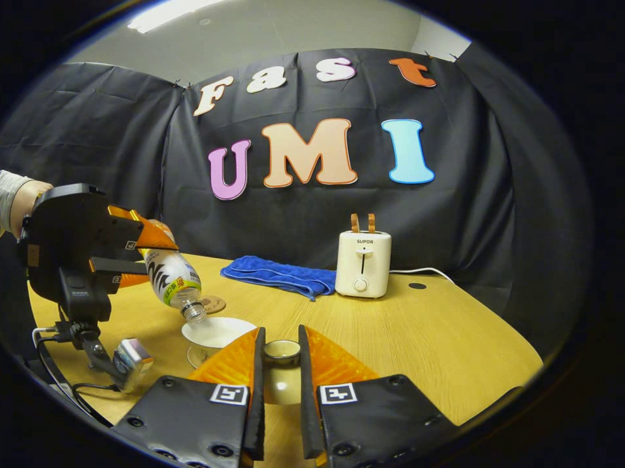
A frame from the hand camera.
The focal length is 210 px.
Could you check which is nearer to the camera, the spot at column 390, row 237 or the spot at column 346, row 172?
the spot at column 390, row 237
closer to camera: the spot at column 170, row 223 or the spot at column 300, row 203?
the spot at column 300, row 203
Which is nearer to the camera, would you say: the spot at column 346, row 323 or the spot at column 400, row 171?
the spot at column 346, row 323
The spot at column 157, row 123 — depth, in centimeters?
about 94.6 cm
